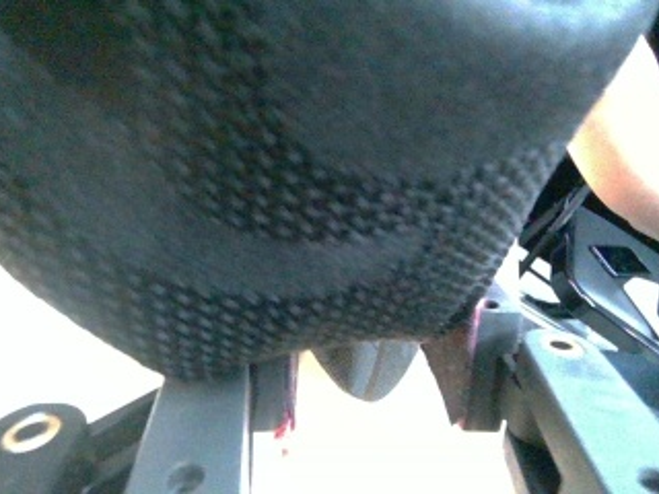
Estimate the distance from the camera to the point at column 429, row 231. I'd say 6.1 cm.
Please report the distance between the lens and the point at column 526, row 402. The point at column 526, row 402 sits about 7.0 cm away.
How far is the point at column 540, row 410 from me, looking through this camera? 6.4 cm or so.
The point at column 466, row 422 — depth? I'd estimate 8.2 cm.
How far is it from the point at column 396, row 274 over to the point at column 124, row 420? It's about 4.5 cm.
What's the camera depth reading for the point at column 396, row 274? It's 6.5 cm away.
